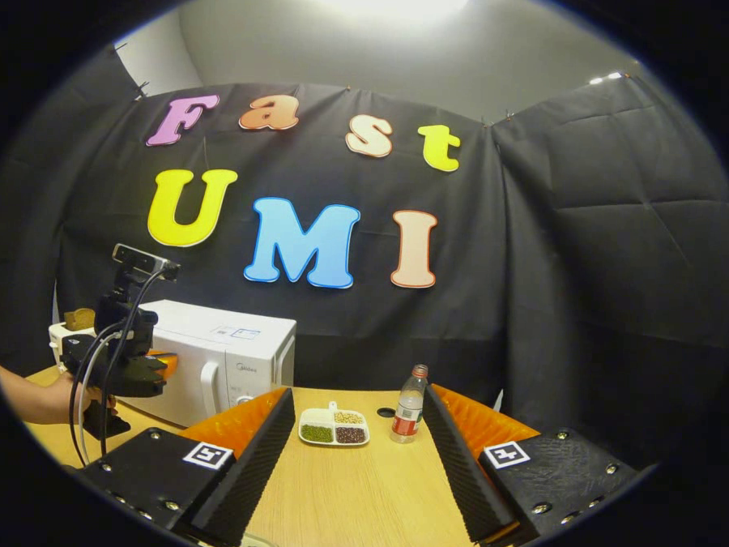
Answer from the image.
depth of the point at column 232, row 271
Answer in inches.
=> About 29.2 inches.
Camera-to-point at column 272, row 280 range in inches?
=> About 30.4 inches.
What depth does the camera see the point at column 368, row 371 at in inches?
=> About 31.8 inches.
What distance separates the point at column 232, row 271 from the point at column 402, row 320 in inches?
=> About 22.8 inches.
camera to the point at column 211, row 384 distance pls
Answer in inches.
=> About 11.9 inches.
